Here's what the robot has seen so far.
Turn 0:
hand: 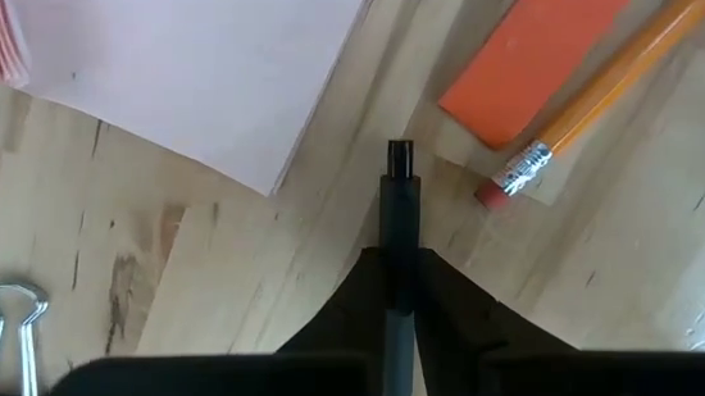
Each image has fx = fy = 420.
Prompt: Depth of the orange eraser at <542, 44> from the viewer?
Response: 0.10m

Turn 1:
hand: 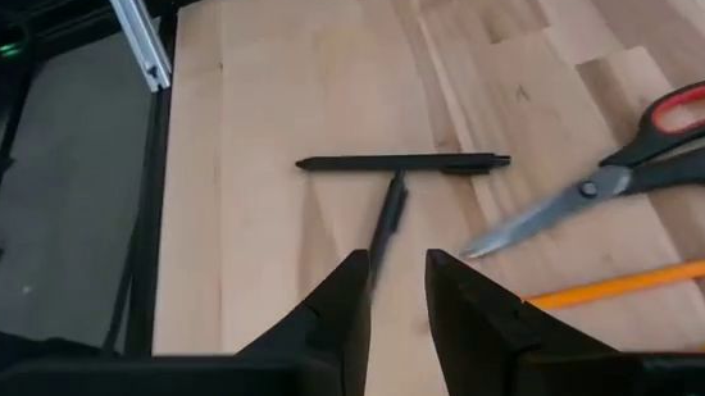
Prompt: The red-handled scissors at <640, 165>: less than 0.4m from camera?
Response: Yes

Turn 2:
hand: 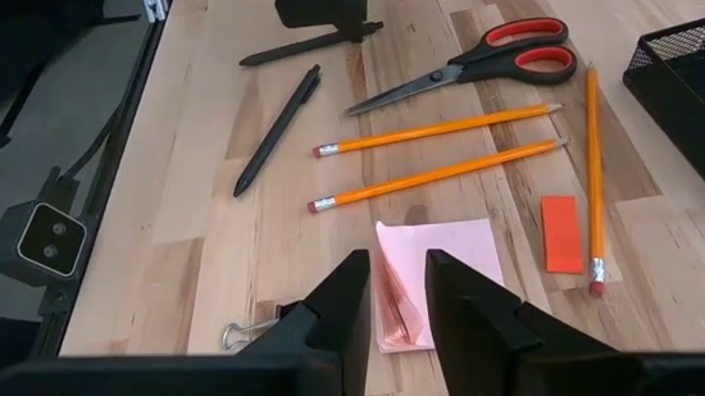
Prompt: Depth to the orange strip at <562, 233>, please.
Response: 0.25m

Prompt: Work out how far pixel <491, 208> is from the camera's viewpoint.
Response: 0.27m

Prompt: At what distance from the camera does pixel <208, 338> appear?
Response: 0.26m

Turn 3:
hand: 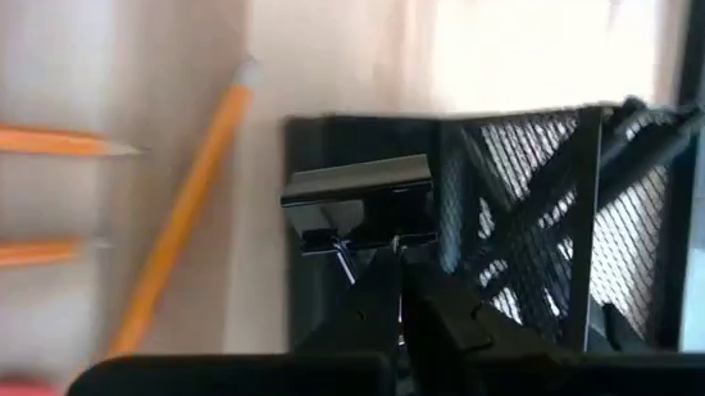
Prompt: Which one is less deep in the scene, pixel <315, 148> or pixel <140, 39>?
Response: Pixel <140, 39>

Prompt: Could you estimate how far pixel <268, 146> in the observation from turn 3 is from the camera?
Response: 0.17m

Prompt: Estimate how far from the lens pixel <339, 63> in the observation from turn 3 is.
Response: 0.18m

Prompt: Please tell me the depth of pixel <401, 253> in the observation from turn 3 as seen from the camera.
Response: 0.10m

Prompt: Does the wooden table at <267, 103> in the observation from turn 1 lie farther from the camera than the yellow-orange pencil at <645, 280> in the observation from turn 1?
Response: Yes

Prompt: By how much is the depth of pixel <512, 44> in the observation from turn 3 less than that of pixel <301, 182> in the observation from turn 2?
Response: 0.09m

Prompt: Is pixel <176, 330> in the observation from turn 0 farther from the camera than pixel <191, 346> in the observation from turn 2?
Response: No

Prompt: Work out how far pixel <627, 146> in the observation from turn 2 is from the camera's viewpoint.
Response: 0.27m

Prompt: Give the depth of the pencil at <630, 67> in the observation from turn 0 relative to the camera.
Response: 0.10m

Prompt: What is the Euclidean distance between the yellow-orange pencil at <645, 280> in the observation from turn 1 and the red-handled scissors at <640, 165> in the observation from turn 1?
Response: 0.06m

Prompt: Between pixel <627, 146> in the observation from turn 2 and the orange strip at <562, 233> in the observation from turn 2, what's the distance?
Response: 0.09m

